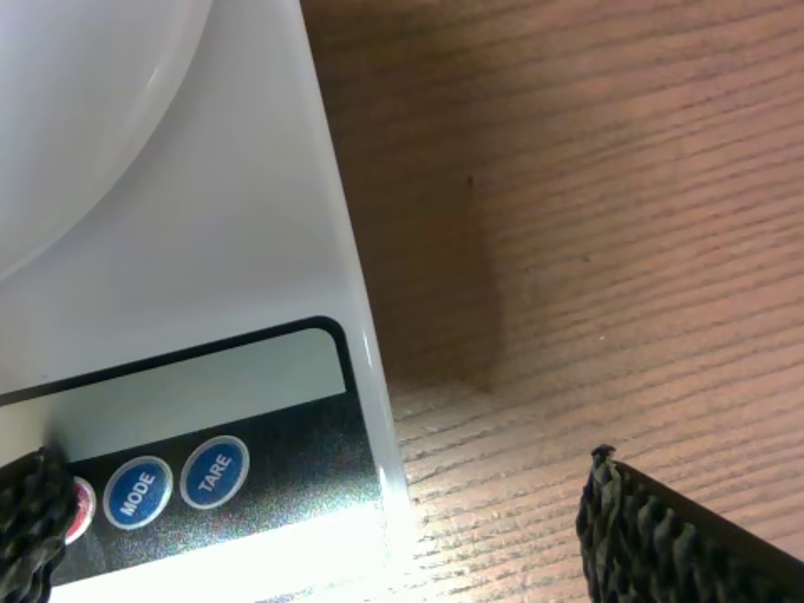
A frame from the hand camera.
the TARE button at (216, 466) camera depth (centimeters): 10
the TARE button at (216, 466) to the scale at (164, 352) straight line (centimeters): 2
the scale z-depth (centimeters): 9
